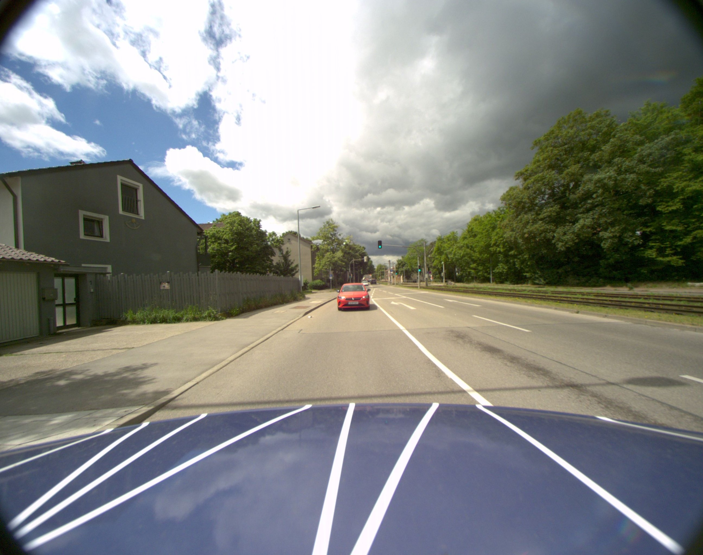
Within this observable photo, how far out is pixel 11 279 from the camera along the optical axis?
7588 millimetres

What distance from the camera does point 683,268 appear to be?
20.5m

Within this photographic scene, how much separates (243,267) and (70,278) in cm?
3009

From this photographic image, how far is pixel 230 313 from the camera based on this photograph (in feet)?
35.9

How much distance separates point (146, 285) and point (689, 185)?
3280 cm

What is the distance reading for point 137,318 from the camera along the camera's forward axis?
32.7 feet

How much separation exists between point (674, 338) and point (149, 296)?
54.6ft

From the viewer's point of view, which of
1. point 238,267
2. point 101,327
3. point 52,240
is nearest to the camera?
point 101,327

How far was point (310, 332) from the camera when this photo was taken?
8.29 meters

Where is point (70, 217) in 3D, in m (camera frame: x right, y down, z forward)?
(-13.14, -2.91, 11.49)

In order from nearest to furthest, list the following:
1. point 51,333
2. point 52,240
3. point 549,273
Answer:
point 51,333 → point 52,240 → point 549,273

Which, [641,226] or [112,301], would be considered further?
[641,226]

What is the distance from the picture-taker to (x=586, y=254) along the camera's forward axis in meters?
26.2

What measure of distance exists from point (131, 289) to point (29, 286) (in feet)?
8.25

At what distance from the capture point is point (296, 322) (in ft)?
33.6

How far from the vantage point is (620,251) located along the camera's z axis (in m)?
21.9

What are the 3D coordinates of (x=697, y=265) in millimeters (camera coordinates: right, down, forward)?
(28001, -1205, 20081)

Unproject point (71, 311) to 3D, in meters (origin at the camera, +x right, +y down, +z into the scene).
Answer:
(-10.69, 1.18, 9.38)

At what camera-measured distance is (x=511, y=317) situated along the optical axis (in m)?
9.57

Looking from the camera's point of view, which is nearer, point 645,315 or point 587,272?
point 645,315

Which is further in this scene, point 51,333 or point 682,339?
point 51,333

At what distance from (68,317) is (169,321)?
11.4 feet

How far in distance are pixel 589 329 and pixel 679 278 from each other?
944 inches
